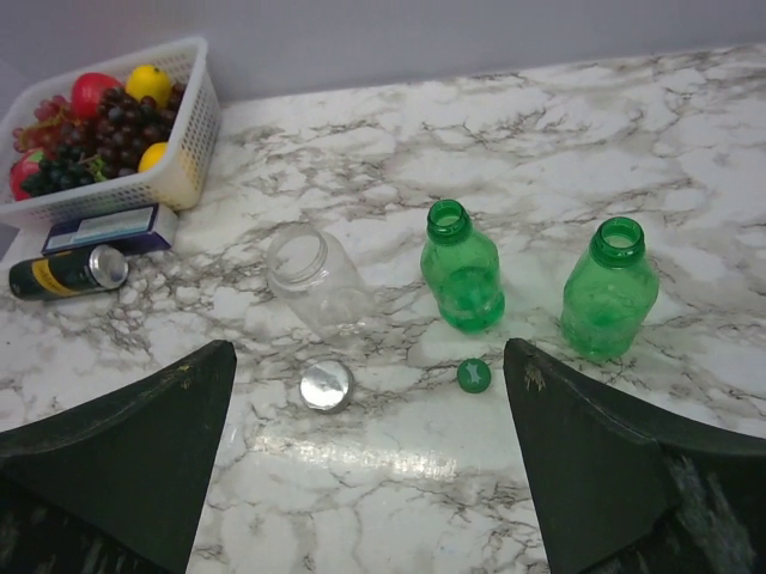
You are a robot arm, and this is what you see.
How do the yellow label at pixel (x=41, y=272) and the dark green cap at pixel (x=474, y=376) compare, which is closer to the camera?
A. the yellow label
B. the dark green cap
B. the dark green cap
The green bottle at pixel (x=459, y=260) — depth?
A. 7.0 inches
B. 13.5 inches
B. 13.5 inches
Please work out how wide the green bottle at pixel (x=459, y=260) is.
A. 0.5 inches
B. 1.1 inches
C. 2.3 inches
C. 2.3 inches
the dark green cap at pixel (x=474, y=376) how wide
A. 0.4 inches
B. 1.2 inches
C. 0.7 inches
D. 0.2 inches
B. 1.2 inches
